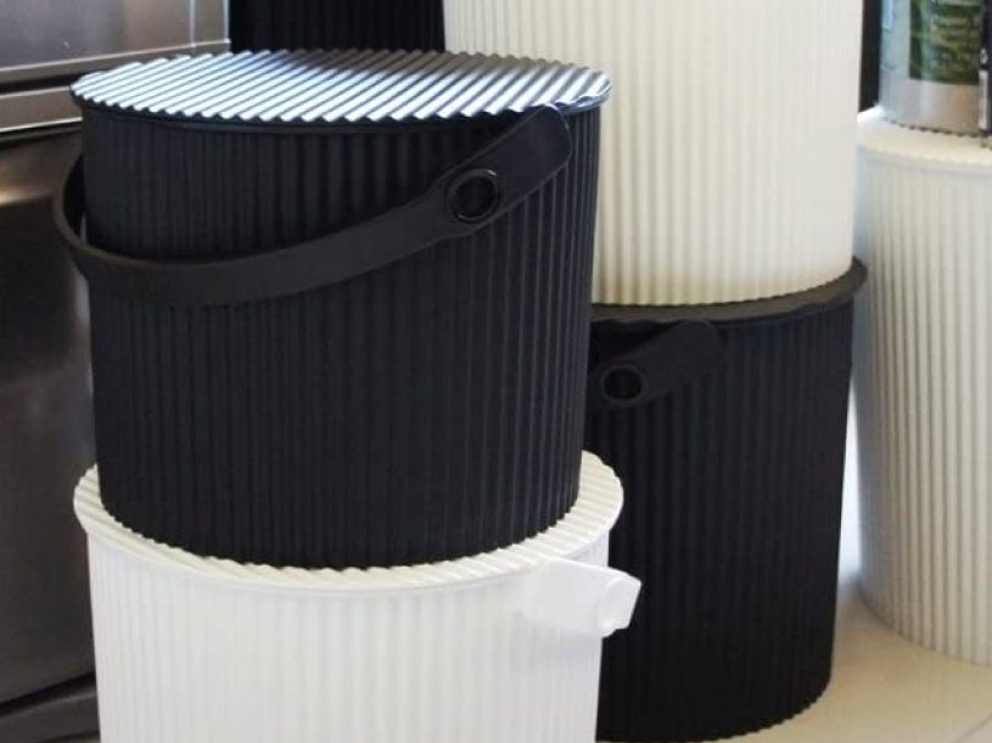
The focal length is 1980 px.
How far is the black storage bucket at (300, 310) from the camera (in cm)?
101.7
